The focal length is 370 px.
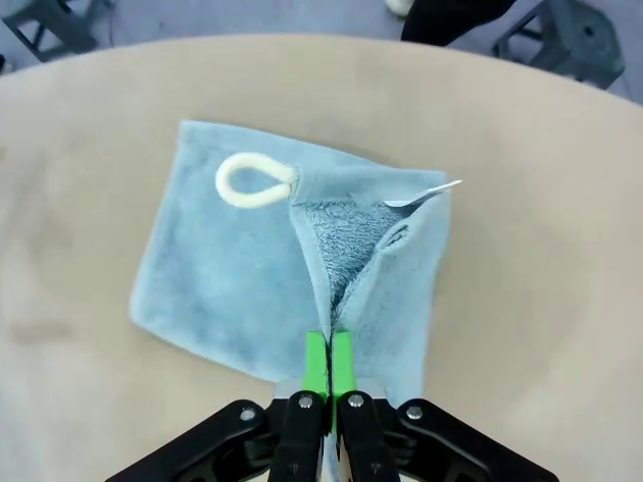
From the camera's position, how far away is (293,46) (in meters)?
0.277

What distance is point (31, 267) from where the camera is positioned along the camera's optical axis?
0.923ft

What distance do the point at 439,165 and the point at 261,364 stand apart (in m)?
0.202

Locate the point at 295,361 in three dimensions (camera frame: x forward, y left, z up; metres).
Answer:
(0.264, 0.019, -0.089)

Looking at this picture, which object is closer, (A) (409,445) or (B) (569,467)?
(A) (409,445)

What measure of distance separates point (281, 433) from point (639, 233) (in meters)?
0.359

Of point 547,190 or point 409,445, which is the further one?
point 547,190

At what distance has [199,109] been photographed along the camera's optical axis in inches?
10.94

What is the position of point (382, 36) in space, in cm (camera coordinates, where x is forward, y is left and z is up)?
(117.0, -21.6, 73.5)

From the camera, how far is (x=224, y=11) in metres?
1.205

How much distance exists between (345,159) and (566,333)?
0.235 m

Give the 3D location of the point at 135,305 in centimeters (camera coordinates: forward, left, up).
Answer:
(27.4, 15.3, -5.2)

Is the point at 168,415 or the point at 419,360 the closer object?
the point at 419,360

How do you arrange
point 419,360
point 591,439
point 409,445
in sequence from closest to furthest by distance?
point 409,445
point 419,360
point 591,439

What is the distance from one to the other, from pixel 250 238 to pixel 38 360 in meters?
0.262

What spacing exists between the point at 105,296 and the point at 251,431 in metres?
0.249

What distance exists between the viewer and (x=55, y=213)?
0.281 meters

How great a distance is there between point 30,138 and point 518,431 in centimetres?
54.5

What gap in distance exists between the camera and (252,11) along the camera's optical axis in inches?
47.18

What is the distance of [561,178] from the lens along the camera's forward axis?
26.2 centimetres

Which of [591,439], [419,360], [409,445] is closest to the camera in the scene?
[409,445]

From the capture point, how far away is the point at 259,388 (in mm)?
267

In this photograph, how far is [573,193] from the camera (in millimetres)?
261
